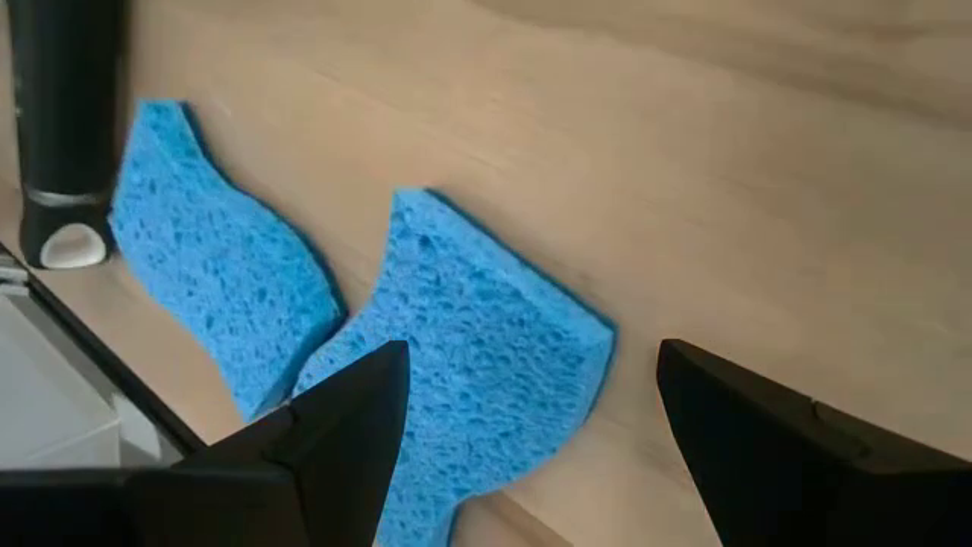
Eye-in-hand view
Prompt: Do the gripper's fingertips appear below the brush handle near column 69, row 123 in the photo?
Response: yes

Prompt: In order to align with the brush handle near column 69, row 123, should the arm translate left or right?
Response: left

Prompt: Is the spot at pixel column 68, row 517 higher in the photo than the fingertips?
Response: no

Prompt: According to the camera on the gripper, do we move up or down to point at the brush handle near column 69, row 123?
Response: up

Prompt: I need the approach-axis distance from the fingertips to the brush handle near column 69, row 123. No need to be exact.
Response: 0.10 metres

